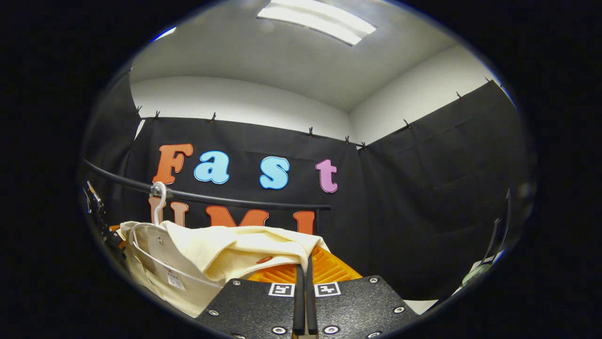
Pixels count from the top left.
Distance of the surface at x=390, y=98 from the lens? Reply in plain English. -> The surface at x=390, y=98 sits 1908 mm from the camera.
Distance of the surface at x=274, y=117 from the lens? Reply in plain English. -> The surface at x=274, y=117 sits 2008 mm from the camera.
Distance of the surface at x=400, y=219 from the lens? Reply in plain English. -> The surface at x=400, y=219 sits 924 mm from the camera.
Distance of the surface at x=384, y=132 from the lens? Reply in plain English. -> The surface at x=384, y=132 sits 2022 mm from the camera.
